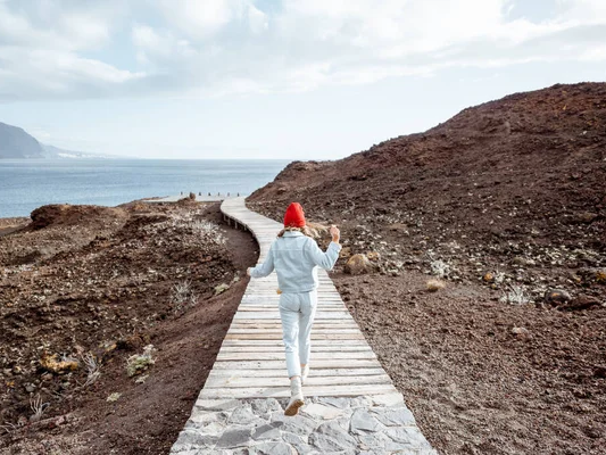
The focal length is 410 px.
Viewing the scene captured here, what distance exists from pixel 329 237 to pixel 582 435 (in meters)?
9.00

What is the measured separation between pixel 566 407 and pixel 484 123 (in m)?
21.9

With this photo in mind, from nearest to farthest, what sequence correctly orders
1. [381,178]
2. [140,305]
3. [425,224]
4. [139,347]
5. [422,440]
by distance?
[422,440] < [139,347] < [140,305] < [425,224] < [381,178]

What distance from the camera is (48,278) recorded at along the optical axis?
1170 centimetres

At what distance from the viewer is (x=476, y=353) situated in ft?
17.1

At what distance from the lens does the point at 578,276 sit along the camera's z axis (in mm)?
7799

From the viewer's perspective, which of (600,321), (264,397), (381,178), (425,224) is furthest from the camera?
(381,178)

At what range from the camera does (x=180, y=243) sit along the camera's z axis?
14.0m

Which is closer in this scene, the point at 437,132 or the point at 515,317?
the point at 515,317

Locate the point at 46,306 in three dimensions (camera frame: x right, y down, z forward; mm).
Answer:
(-6031, 1855, 9473)

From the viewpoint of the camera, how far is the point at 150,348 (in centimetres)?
665

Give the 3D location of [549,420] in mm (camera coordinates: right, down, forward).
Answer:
(2338, 1826, 3858)

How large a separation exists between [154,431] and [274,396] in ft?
4.00

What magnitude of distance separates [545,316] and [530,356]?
1.36 m

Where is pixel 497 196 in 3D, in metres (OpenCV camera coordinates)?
(6.59, -1.06, 13.79)

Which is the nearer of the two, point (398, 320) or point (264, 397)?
point (264, 397)

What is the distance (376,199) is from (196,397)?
14.0 meters

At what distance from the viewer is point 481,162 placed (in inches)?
741

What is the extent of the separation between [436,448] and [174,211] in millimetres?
21696

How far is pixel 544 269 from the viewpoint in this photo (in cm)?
847

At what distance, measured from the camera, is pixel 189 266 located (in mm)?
12047

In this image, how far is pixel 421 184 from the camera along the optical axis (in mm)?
17865

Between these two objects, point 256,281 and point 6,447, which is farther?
point 256,281
